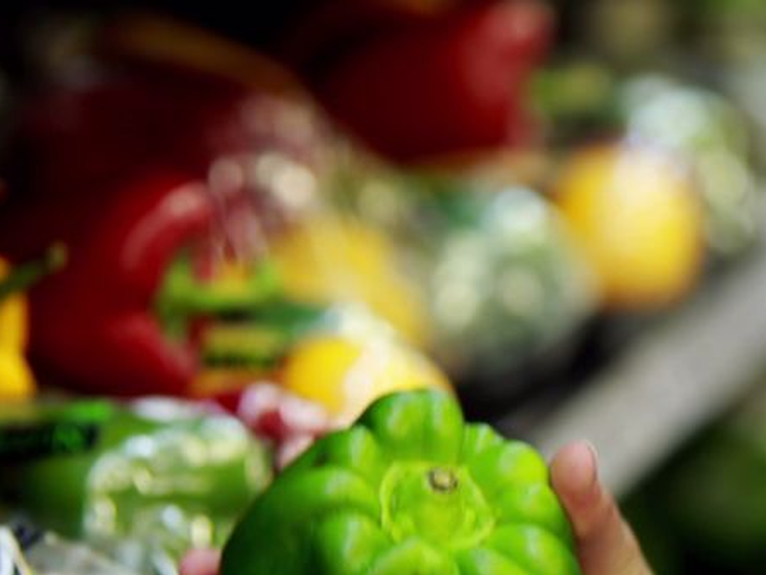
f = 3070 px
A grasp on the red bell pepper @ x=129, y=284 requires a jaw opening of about 0.078m.
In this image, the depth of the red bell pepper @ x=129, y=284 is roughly 0.962m.
